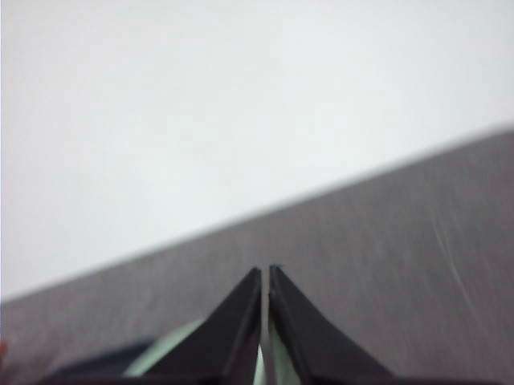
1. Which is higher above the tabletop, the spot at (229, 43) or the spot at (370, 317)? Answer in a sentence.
The spot at (229, 43) is higher.
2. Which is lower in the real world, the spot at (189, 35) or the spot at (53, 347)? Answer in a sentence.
It's the spot at (53, 347).
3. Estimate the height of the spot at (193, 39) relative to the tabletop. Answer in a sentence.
It's 33.9 cm up.
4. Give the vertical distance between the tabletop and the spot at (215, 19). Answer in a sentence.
Its height is 35.5 cm.
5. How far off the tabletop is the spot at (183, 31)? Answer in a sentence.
It's 35.6 cm up.
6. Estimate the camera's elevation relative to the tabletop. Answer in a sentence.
The camera is at 24.4 cm.
